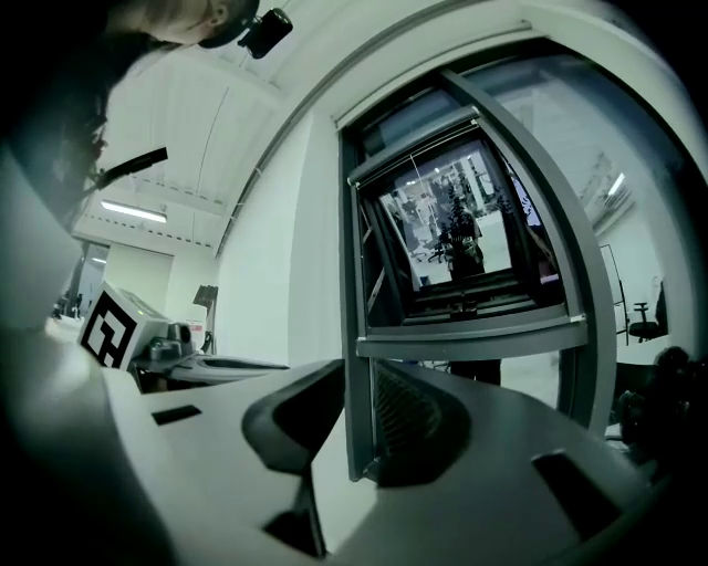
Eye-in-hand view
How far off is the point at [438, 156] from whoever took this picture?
Somewhere near 60.0 centimetres.
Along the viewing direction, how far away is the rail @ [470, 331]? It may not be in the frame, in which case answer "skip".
About 38.4 centimetres.
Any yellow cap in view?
no
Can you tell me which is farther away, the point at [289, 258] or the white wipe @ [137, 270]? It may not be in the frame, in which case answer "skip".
skip
